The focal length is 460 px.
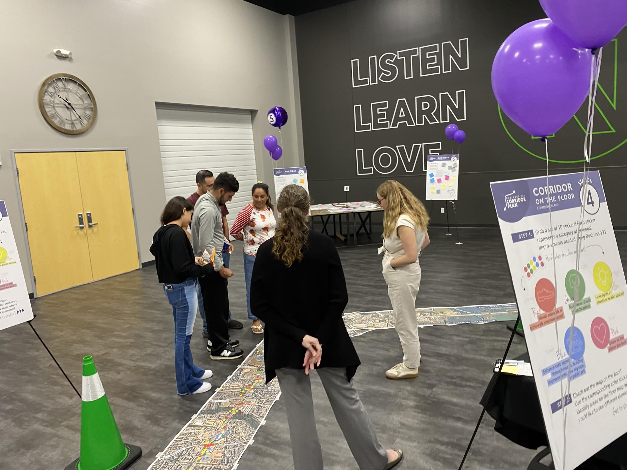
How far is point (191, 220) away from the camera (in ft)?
10.9

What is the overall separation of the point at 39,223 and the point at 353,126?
22.5 feet

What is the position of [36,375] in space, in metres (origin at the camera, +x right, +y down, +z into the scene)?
(-2.26, 1.15, 3.76)

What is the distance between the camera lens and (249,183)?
35.1 feet

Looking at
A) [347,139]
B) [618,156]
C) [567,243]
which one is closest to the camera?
[567,243]

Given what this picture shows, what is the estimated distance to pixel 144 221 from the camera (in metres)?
7.92

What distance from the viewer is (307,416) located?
1.99 meters

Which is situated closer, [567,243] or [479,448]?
[567,243]

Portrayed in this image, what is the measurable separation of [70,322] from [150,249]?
2.79 m

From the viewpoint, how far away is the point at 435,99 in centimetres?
967

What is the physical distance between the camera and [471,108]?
934 centimetres

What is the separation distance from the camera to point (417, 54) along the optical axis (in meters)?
9.74

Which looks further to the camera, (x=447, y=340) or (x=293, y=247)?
(x=447, y=340)

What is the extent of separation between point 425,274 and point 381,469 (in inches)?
161

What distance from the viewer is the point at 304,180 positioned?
7.72 metres

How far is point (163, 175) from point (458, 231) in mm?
5896

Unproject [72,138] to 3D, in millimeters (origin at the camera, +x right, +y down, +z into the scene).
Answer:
(-3526, -1419, 6754)

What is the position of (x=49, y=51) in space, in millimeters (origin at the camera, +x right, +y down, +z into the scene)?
(-3680, -2556, 6422)

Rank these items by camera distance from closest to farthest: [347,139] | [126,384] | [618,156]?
[126,384]
[618,156]
[347,139]

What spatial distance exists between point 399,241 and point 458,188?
7262mm

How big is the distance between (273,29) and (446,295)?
832 centimetres

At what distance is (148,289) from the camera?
20.7 ft

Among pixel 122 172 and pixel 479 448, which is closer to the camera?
pixel 479 448
